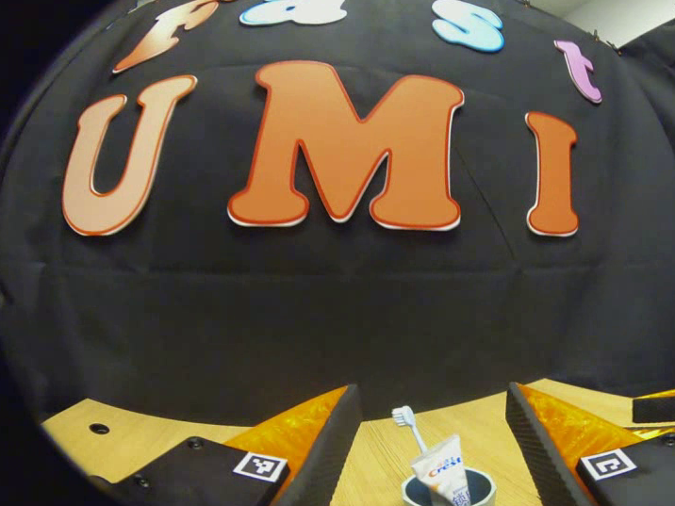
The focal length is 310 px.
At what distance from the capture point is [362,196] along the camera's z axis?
475 mm

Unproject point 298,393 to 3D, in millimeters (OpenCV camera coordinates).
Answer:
(-87, 279, 482)

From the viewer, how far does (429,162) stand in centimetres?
48.0

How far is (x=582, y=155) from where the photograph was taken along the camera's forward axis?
52.7 cm

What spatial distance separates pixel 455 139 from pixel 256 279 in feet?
1.46

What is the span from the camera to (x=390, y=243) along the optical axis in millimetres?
488

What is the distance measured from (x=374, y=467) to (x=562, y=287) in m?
0.59

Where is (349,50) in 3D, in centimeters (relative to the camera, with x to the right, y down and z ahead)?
(-1.7, -44.5, 46.3)

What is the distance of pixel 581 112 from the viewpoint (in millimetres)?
527

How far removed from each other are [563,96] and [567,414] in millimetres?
860

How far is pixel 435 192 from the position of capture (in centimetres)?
48.6

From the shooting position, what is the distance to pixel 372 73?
0.46 metres

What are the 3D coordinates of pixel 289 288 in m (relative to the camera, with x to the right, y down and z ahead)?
(-0.078, 0.063, 0.471)

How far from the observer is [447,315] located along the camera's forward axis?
505 mm

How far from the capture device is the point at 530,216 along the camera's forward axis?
0.51m

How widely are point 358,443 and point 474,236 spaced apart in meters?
0.50

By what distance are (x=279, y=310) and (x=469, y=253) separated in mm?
354

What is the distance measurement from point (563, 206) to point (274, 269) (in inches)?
24.40
